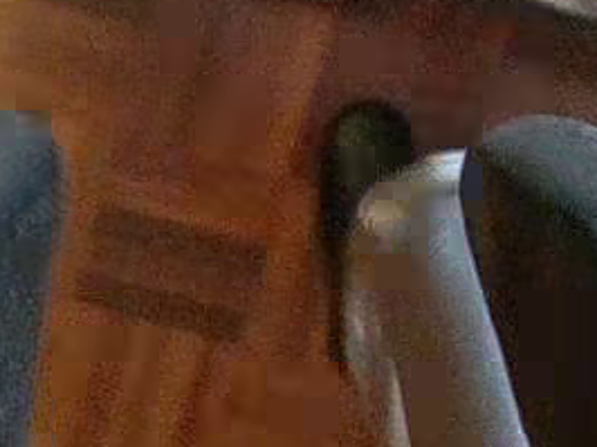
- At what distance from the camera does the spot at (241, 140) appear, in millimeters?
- 670 mm
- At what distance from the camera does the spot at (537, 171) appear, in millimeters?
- 91 mm
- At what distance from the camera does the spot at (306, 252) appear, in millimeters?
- 693 mm
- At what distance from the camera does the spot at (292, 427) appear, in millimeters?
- 723 mm
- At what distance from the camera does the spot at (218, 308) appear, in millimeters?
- 696 mm
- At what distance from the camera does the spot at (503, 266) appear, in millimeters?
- 99 mm
